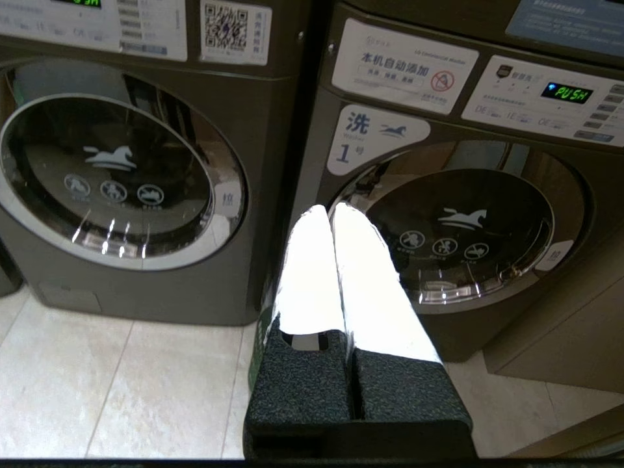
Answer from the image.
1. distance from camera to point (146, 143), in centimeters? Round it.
79cm
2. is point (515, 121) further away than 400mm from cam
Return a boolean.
true
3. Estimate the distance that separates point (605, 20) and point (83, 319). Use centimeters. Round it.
140cm
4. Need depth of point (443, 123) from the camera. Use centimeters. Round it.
70cm
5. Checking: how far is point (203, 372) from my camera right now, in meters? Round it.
1.23m
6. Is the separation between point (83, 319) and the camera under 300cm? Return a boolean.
true
